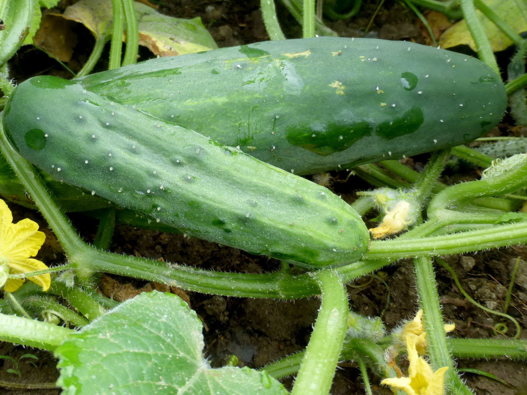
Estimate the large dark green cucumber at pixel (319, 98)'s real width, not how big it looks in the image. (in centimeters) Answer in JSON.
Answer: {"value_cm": 6.2}
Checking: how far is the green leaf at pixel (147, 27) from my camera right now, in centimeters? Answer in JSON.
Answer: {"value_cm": 37.3}
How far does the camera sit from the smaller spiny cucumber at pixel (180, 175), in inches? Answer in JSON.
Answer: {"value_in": 10.2}
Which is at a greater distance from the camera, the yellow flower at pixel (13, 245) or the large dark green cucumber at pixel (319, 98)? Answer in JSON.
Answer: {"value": "large dark green cucumber"}
